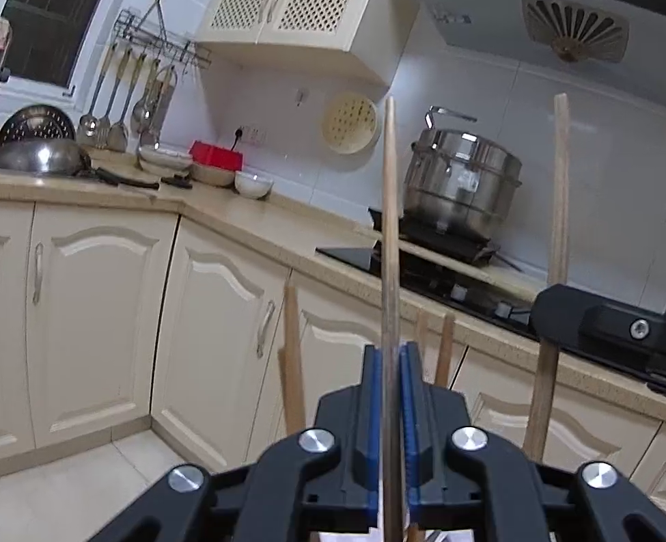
estimated depth of the spot at x=486, y=228: 98.1 centimetres
farther of the spot at x=255, y=21 and the spot at x=411, y=214: the spot at x=255, y=21
the spot at x=410, y=41 z-depth: 133.7 centimetres
distance camera to the spot at x=78, y=307: 91.1 centimetres
